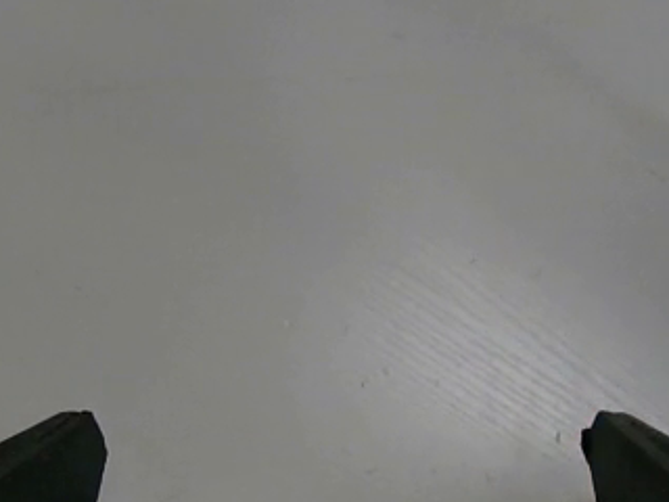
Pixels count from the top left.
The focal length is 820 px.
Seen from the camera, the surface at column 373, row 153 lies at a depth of 39.1 cm.
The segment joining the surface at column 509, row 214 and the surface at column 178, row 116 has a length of 16.1 cm.
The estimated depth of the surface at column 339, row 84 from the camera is 39.7 cm.
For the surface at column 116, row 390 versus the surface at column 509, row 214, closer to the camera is the surface at column 116, row 390.
